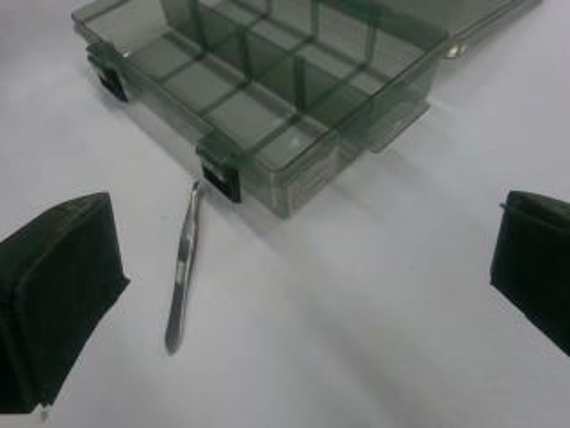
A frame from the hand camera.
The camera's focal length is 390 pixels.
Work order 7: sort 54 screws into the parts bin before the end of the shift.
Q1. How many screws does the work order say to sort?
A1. The work order says to sort 54 screws.

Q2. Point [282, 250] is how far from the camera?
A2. It's roughly 7.5 inches from the lens.

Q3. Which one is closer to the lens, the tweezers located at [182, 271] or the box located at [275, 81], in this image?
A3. The tweezers is nearer the lens.

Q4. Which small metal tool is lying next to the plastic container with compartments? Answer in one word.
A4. Tweezers

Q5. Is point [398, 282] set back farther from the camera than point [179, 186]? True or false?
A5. False.

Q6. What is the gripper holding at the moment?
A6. Nothing

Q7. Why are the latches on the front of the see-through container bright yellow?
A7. The latches aren't bright yellow; they are black.

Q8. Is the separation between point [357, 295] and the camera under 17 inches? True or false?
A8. True.

